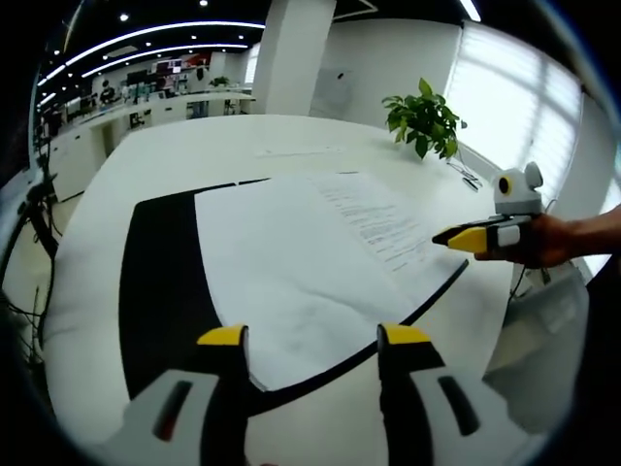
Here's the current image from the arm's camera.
Question: Along the viewing direction, how far away is the spot at column 289, row 297? Use a full sentence.
Answer: The distance from the camera to the spot at column 289, row 297 comes out to 18.8 cm.

Question: Given 65 cm, is the spot at column 386, row 131 nearer the camera than that? Yes or no?
Answer: no

Question: which is nearer, the spot at column 215, row 285 or the spot at column 219, row 79
Use a full sentence.
Answer: Depth-wise, of the spot at column 215, row 285 and the spot at column 219, row 79, the nearer is the spot at column 215, row 285.

Question: Am I right that the spot at column 324, row 334 is closer to the camera than the spot at column 315, row 206, or not? Yes or no?
Answer: yes

Question: Work out how far the spot at column 192, row 322 is from the camera's viewpoint. Use a full sentence.
Answer: The estimated depth of the spot at column 192, row 322 from the camera is 14.8 cm.

Question: How long would a straight line from the spot at column 215, row 285 to the spot at column 289, row 297 be? Use a full sentence.
Answer: The Euclidean distance from the spot at column 215, row 285 to the spot at column 289, row 297 measures 7.4 cm.

